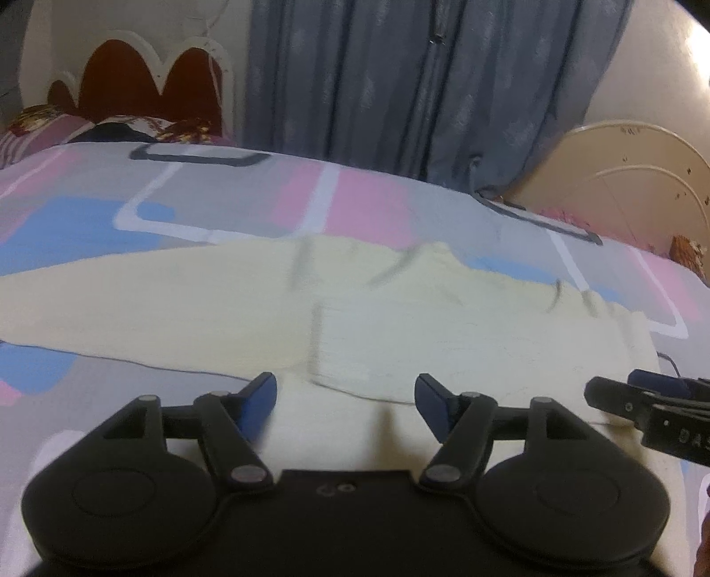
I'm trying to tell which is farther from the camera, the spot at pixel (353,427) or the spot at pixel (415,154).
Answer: The spot at pixel (415,154), by depth.
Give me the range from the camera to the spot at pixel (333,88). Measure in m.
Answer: Somewhere near 1.016 m.
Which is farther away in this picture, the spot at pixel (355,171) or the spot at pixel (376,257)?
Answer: The farther one is the spot at pixel (355,171).
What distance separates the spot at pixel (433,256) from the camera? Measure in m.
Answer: Around 0.303 m.
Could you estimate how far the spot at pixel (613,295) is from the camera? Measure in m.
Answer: Approximately 0.324 m.
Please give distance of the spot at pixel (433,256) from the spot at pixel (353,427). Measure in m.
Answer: They're about 0.184 m apart.
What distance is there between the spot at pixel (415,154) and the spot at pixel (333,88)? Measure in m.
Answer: Around 0.392 m.
